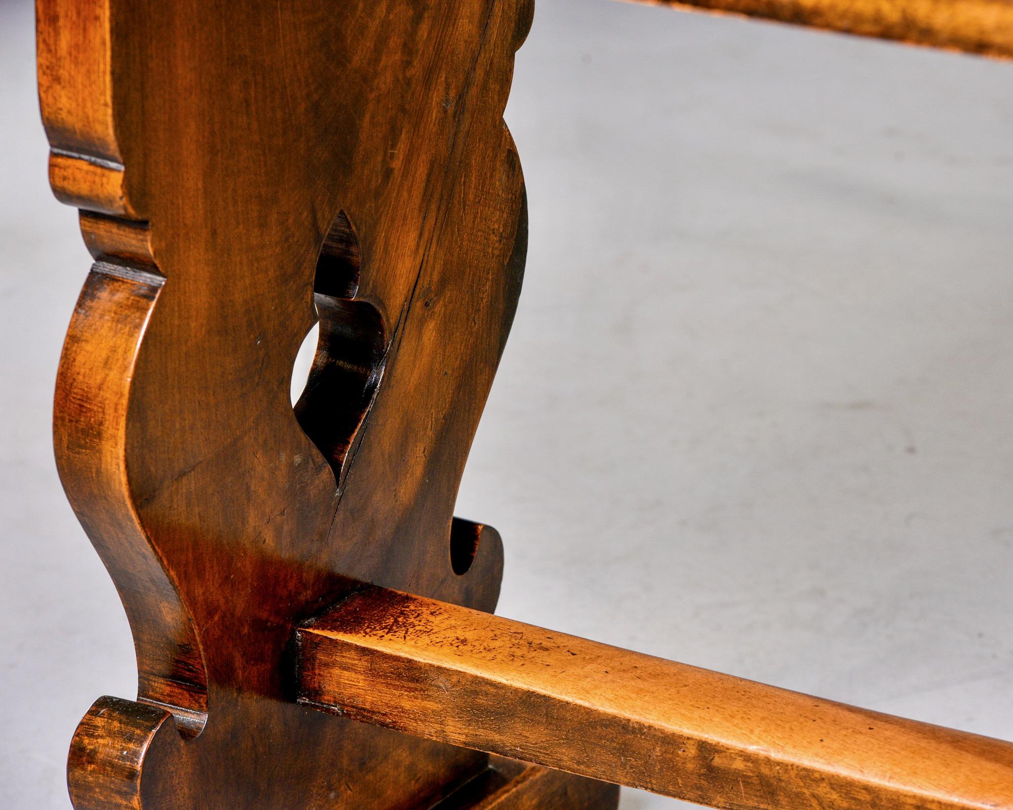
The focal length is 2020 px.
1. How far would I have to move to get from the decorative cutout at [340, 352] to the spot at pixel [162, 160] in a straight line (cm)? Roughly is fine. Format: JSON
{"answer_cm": 25}
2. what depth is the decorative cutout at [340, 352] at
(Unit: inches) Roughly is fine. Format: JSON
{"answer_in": 48}
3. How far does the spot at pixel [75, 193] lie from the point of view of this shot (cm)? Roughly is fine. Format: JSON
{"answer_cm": 98}
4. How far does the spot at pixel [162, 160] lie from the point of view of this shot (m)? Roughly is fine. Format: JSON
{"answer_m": 0.99}
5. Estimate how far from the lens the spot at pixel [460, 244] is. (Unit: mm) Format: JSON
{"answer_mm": 1261}
